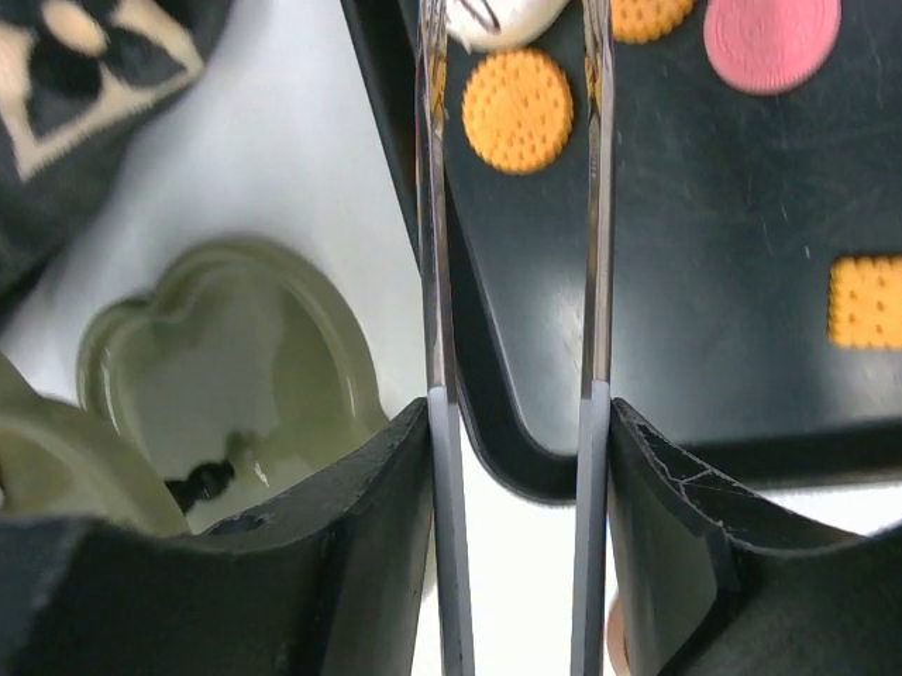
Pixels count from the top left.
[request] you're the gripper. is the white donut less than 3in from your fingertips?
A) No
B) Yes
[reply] A
